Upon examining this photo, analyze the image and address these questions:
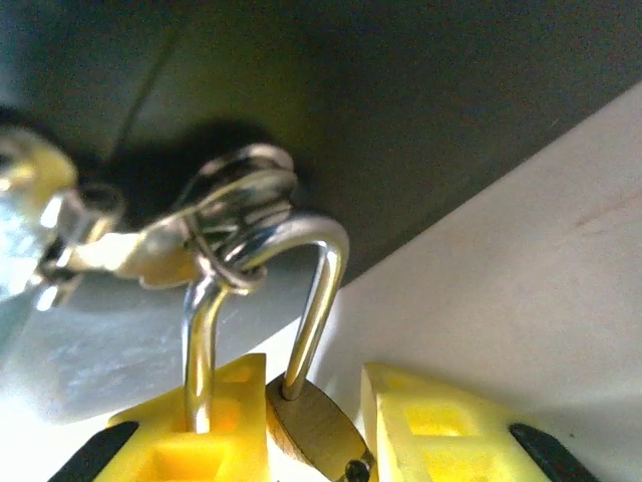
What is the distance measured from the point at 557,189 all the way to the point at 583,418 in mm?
41

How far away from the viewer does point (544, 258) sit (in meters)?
0.07

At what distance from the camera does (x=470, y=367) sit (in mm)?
82

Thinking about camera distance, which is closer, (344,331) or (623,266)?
(623,266)

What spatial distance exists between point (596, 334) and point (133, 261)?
78mm

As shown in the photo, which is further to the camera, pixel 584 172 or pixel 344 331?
pixel 344 331

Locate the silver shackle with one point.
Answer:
(326,291)

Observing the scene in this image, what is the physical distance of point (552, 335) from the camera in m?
0.07

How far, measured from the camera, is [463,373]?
0.08m

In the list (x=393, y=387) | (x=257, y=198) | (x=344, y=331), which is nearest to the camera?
(x=257, y=198)

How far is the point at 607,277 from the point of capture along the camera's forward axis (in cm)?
6.7

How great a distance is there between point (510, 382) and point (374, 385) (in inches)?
1.04

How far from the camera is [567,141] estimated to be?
71mm

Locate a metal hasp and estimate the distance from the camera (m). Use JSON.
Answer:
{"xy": [121, 256], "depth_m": 0.058}

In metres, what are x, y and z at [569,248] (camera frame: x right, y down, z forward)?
(0.045, 0.002, 0.070)

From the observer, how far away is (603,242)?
0.07 meters

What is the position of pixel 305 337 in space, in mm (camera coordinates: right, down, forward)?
(-3, 23, 91)

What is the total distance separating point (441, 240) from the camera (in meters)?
0.09

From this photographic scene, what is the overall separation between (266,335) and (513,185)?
3.17 inches
